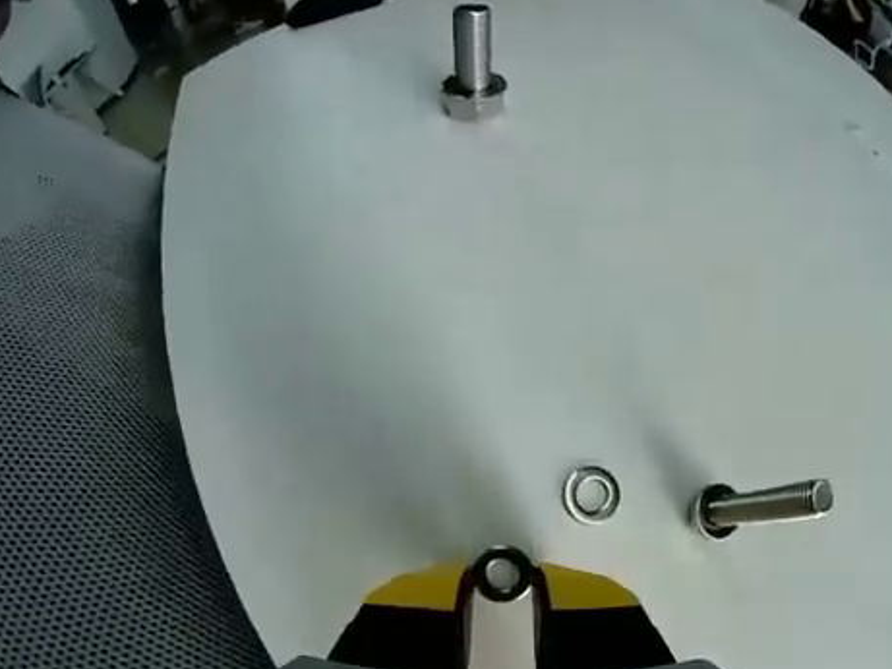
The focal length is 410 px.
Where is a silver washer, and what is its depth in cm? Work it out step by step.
Location: (589, 474)
Endpoints: (592, 466), (592, 523)
Span in pixels = 523 − 466 = 57 px
Physical span ≈ 1.9 cm
Depth = focal length × physical span ÷ span in pixels = 410 × 1.9 ÷ 57 = 13.7 cm
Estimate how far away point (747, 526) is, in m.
0.127
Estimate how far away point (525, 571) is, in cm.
12.3
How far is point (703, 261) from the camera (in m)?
0.163
